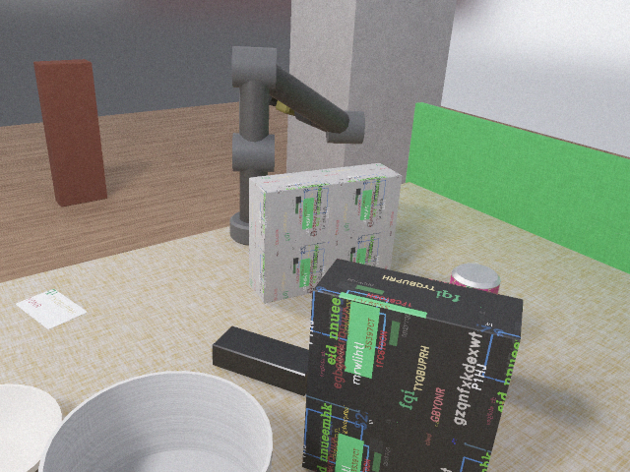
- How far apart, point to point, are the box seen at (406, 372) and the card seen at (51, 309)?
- 517 mm
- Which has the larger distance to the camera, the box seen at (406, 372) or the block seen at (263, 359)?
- The block
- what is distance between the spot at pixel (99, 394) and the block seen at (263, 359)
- 197 mm
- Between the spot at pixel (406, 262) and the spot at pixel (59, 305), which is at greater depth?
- The spot at pixel (406, 262)
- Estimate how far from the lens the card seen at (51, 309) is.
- 742 mm
